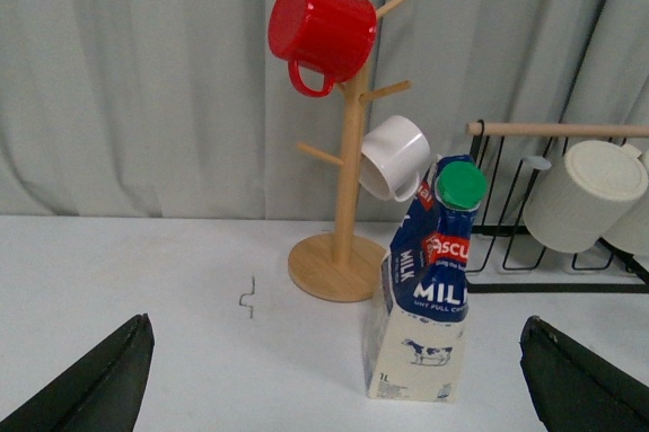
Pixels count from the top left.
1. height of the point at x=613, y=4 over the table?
~29.1 centimetres.
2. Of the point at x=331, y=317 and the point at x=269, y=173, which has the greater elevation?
The point at x=269, y=173.
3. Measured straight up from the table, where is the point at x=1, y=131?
~13.7 centimetres.
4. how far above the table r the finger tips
~25.9 centimetres.
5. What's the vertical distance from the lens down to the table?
~33.0 centimetres.
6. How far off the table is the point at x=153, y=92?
~19.2 centimetres.
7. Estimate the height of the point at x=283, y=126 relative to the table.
~15.3 centimetres.
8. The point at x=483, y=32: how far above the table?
~25.9 centimetres.
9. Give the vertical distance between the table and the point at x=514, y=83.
~20.4 centimetres.
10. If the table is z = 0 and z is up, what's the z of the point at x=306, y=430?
~0.0 centimetres.
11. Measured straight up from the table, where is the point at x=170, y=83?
~20.2 centimetres.
